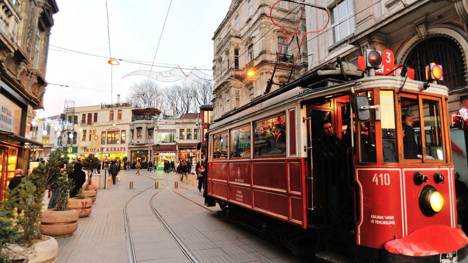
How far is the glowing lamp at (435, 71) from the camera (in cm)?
456.6
